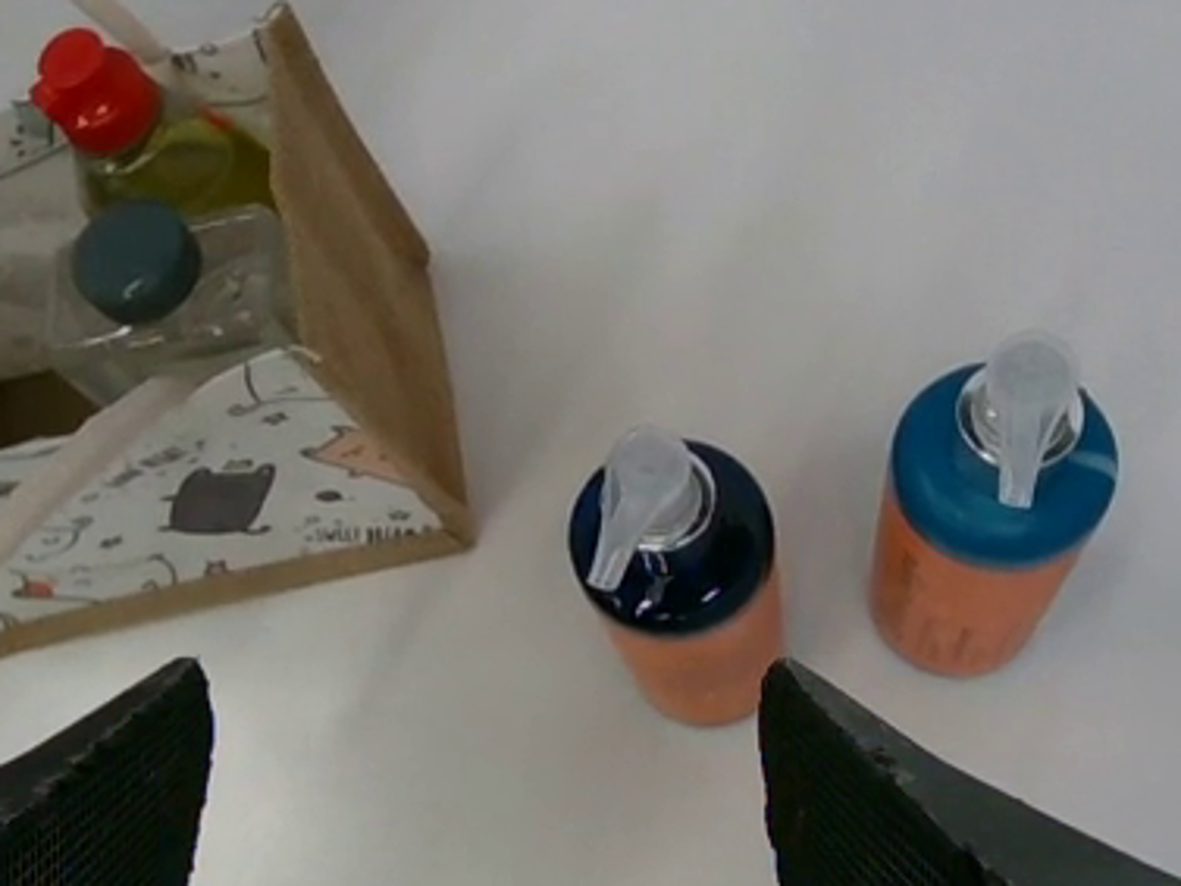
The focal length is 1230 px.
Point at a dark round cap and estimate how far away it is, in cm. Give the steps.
Pixel: (139, 258)
Edge pixels: (93, 219), (180, 305)
Size in pixels = √((180 − 93)² + (305 − 219)²) = 122 px
True size ≈ 3.6 cm
Distance = focal length × true size ÷ size in pixels = 1230 × 3.6 ÷ 122 = 36.3 cm
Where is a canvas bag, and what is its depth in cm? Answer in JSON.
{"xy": [76, 546], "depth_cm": 45.0}
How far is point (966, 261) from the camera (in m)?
0.481
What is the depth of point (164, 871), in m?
0.127
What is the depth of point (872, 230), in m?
0.495
